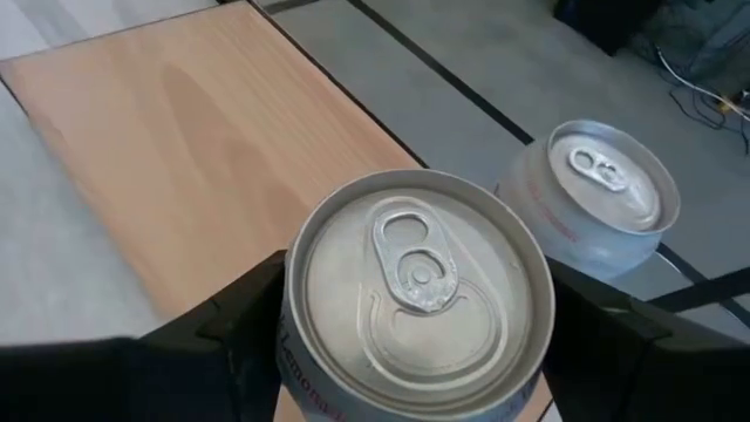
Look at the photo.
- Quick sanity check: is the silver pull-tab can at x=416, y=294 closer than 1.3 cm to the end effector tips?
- no
